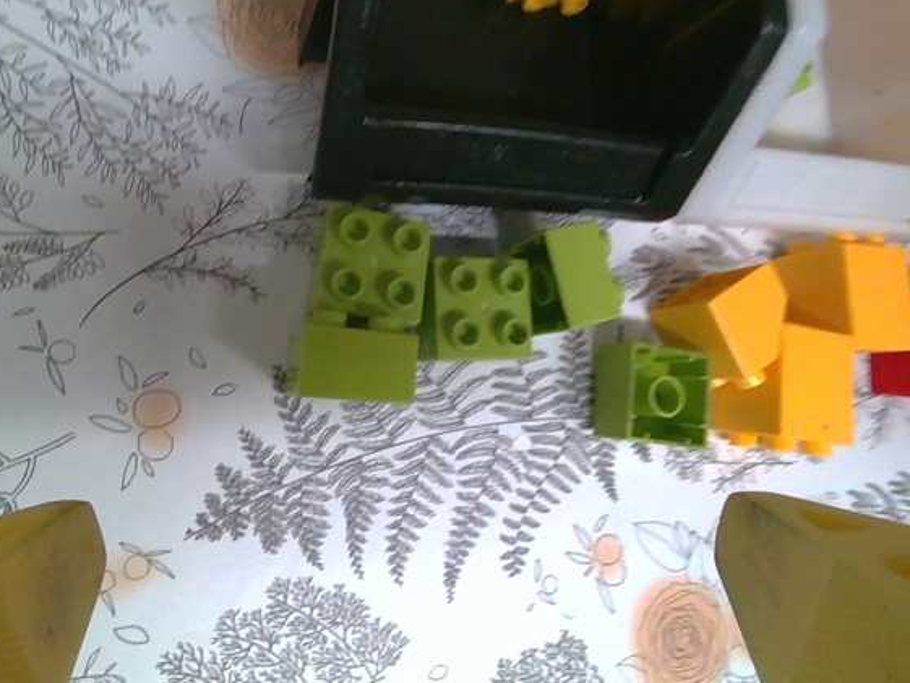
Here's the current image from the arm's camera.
To make the red lego at (886, 378)'s bounding box enclose the olive-green lego at (652, 395) as well, do you extend it on the left or right side?
Options: right | left
-> left
From the camera's view, which side of the gripper, left or right, is the same side the olive-green lego at (652, 395) is on?
Options: left | right
-> right
Would you agree or disagree with calling it a mistake to say the red lego at (886, 378) is left of the gripper from the camera's view?
Options: agree | disagree
-> agree
